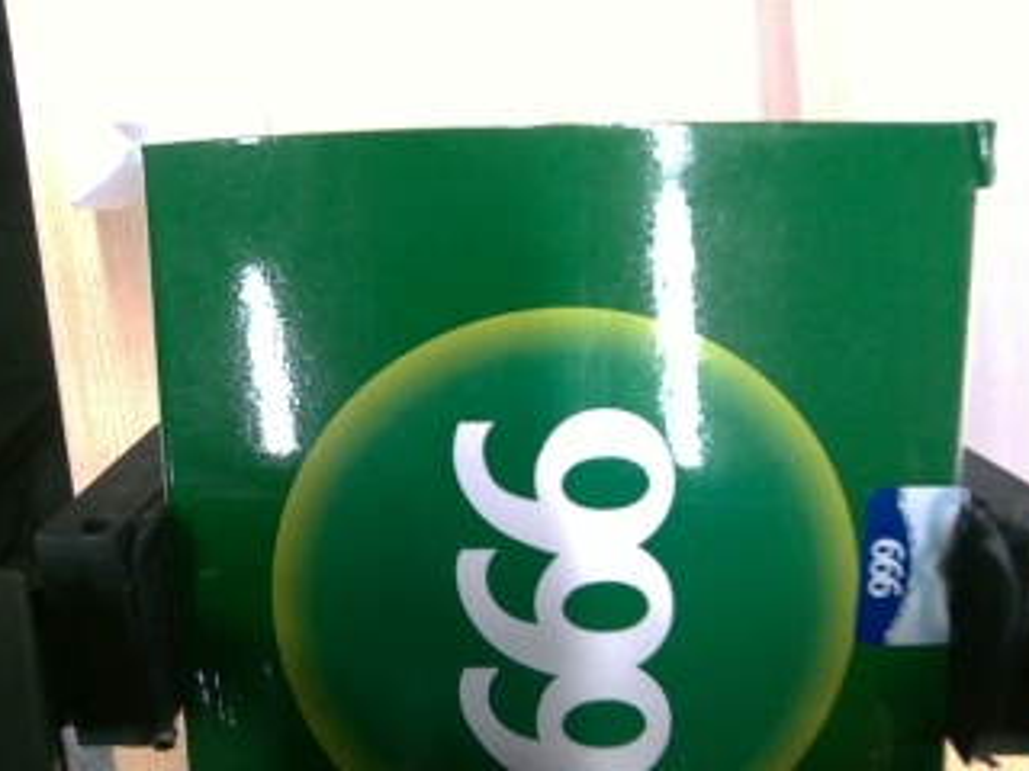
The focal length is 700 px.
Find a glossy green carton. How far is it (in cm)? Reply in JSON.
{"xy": [561, 358], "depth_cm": 6.5}
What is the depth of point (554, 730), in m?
0.07
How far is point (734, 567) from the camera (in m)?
0.07
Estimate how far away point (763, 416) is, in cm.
6.7
